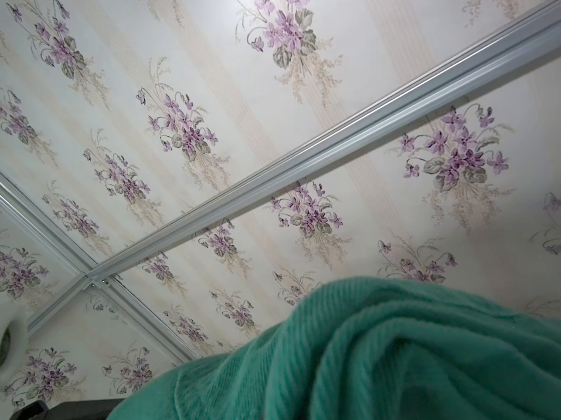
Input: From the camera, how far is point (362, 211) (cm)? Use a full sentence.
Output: The camera sees point (362, 211) at a depth of 43.3 cm.
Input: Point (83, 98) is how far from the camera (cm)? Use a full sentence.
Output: Point (83, 98) appears at a camera distance of 53.6 cm.
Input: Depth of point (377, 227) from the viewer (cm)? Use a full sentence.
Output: Measured from the camera, point (377, 227) is 43.6 cm away.
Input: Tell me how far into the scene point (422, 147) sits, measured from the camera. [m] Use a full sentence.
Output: The camera sees point (422, 147) at a depth of 0.349 m.
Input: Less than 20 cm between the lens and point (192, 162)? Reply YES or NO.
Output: NO
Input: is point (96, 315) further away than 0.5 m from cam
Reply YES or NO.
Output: YES
